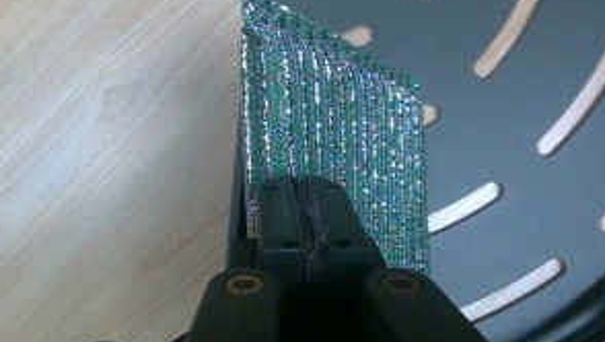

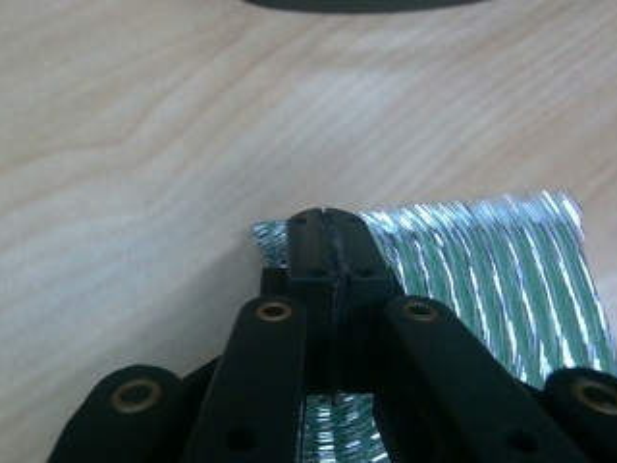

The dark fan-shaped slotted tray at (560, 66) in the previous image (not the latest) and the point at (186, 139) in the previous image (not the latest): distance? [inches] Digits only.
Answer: 6.0
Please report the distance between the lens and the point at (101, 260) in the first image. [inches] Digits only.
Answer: 6.9
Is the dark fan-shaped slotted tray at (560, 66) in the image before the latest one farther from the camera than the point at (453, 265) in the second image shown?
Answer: yes
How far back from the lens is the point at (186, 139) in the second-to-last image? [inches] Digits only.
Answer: 7.0
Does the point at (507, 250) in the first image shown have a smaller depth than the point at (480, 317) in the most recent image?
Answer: no
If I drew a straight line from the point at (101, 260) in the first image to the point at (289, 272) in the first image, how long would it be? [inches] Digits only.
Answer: 4.9
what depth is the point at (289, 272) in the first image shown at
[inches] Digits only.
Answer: 3.2
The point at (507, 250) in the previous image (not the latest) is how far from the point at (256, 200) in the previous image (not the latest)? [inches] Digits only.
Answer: 5.1
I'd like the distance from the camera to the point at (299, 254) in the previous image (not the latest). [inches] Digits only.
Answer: 3.2
